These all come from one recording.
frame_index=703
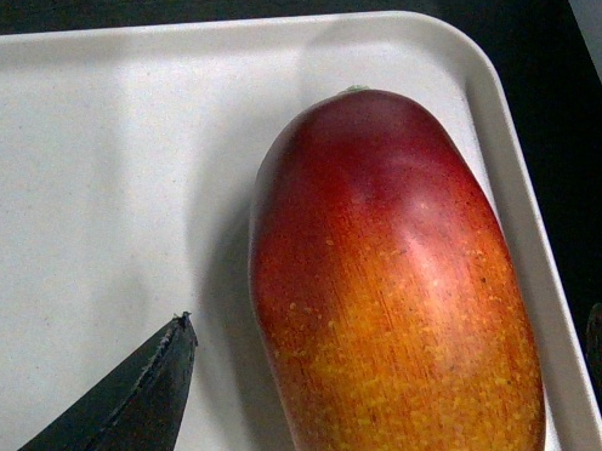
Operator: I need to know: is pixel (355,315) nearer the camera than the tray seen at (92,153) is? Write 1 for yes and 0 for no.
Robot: 1
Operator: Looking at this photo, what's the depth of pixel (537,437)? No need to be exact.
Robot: about 85 mm
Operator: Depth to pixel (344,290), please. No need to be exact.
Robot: about 85 mm
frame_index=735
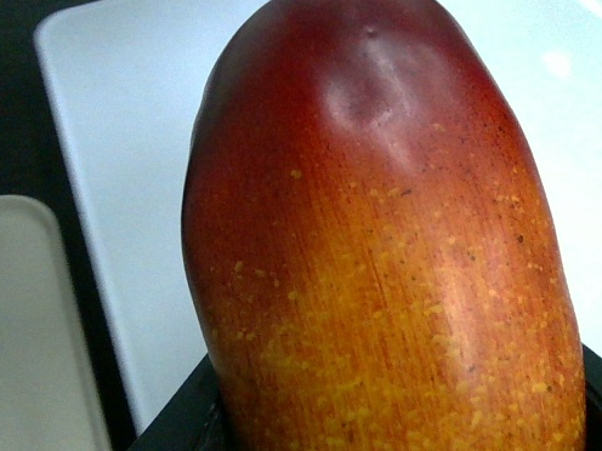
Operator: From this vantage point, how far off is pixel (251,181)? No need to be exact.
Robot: about 68 mm
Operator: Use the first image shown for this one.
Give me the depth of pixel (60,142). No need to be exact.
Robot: about 163 mm
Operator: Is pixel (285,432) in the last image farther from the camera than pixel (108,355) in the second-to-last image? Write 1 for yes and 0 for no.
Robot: 0
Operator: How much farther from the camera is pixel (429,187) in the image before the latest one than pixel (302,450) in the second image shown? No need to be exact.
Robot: 29 mm
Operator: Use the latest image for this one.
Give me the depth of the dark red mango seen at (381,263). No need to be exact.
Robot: about 61 mm
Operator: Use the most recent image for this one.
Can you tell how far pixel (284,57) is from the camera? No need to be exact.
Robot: about 73 mm
